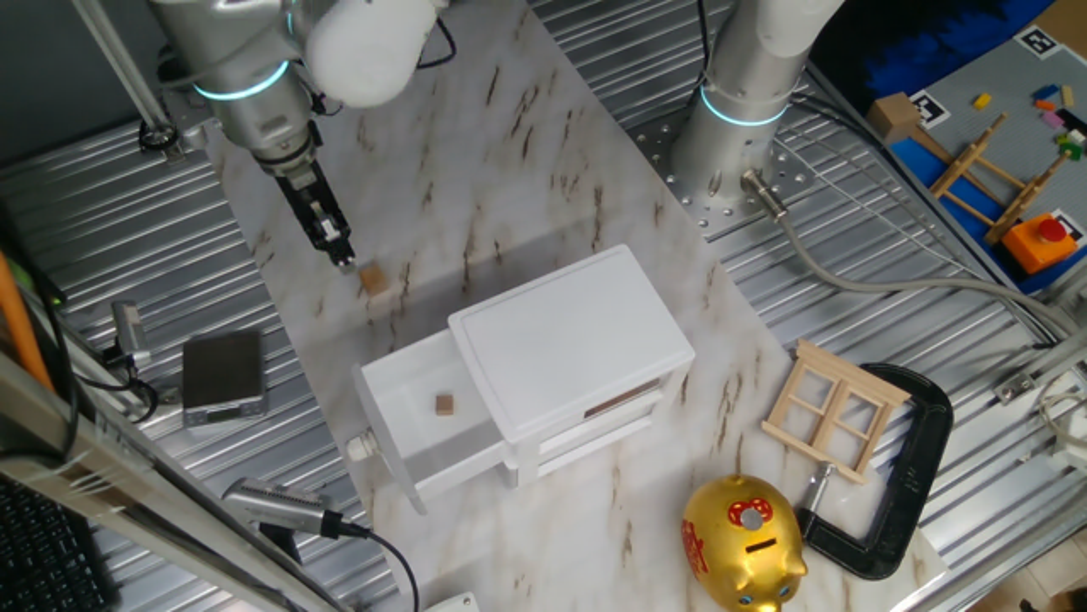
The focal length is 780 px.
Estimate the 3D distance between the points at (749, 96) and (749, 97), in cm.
0.3
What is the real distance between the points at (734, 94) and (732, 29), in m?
0.089
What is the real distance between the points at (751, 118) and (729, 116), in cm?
3.0
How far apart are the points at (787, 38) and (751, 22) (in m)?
0.046
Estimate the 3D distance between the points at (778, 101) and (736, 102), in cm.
5.7
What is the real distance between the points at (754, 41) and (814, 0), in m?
0.086
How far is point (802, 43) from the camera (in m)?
0.959
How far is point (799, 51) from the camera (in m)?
0.973
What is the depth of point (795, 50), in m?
0.966
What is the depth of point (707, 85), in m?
1.076
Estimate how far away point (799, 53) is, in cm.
97.6
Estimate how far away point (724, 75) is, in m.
1.029
